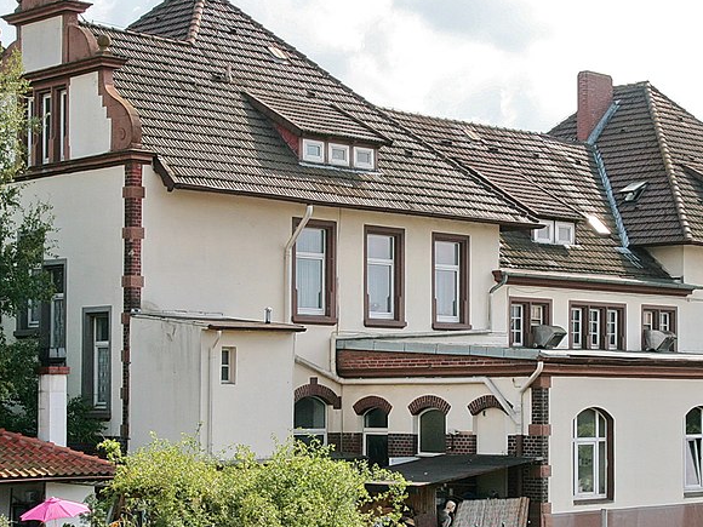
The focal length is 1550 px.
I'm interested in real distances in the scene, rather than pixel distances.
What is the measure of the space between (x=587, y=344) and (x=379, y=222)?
23.2 ft

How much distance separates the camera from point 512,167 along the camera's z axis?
37784 mm

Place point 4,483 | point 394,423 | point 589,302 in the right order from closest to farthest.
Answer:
point 4,483
point 394,423
point 589,302

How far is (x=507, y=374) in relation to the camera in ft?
81.2

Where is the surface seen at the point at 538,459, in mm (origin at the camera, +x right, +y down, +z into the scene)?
(2956, 3100, 24211)

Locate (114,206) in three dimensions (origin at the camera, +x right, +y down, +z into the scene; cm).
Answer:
(-408, -97, 2704)

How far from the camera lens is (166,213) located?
1064 inches

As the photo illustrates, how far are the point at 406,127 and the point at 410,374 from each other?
10086mm

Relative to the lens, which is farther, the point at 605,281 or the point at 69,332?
the point at 605,281

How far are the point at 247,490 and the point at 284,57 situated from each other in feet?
47.8

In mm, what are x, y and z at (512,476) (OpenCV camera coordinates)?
(2570, 3416, 24562)

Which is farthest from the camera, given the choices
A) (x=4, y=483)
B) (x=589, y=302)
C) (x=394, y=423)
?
(x=589, y=302)

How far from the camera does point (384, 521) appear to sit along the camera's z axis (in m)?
21.5

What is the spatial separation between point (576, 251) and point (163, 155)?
12059 mm

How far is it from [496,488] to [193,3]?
13.3 metres

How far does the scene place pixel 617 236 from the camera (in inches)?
1476

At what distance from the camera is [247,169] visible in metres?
27.9

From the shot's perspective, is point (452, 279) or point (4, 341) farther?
point (452, 279)

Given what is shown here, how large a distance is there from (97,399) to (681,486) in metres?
10.4

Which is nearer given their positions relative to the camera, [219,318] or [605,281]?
[219,318]

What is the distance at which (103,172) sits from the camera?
2731 centimetres

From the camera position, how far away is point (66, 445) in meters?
25.1

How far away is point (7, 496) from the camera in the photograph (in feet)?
75.9
